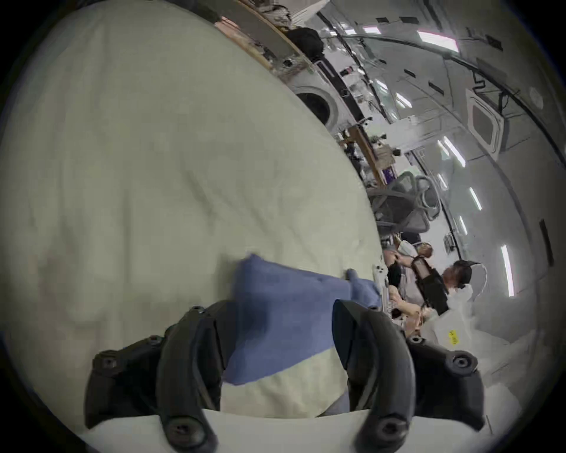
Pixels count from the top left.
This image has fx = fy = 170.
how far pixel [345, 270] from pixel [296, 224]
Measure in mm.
Pixel [345, 270] and pixel [296, 224] are 191 millimeters apart.
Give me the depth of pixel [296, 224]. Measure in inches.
Pixel [296, 224] has a depth from the camera of 10.2 inches.
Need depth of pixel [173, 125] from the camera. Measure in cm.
Pixel [173, 125] has a depth from the camera of 13.5 centimeters.
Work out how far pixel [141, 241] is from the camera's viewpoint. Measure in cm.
Pixel [141, 241] lies at roughly 9.6 centimeters from the camera.
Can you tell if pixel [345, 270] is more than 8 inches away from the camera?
Yes
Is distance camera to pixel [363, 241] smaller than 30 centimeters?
No
